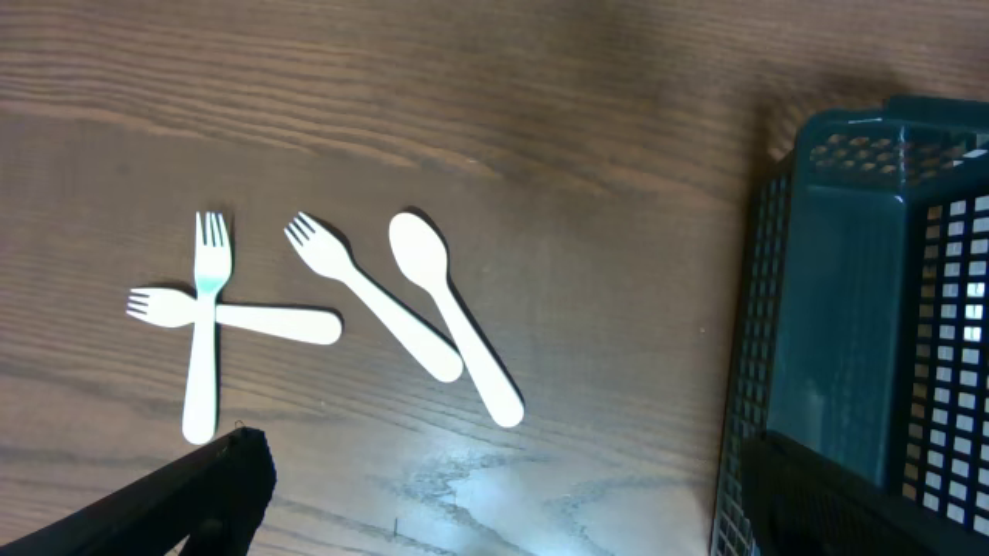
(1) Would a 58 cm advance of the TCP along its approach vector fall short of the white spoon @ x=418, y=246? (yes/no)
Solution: No
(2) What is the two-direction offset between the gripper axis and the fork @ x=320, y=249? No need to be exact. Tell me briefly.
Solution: It's 12 cm to the left and 6 cm down.
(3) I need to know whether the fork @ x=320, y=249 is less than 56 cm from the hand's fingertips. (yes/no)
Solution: Yes
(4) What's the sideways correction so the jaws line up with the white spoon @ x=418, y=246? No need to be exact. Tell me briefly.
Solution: Just about 5 cm to the left.
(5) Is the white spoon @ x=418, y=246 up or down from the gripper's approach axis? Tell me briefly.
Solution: Move down.
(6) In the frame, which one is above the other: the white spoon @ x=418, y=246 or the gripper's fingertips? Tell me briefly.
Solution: In the frame, the white spoon @ x=418, y=246 is above the gripper's fingertips.
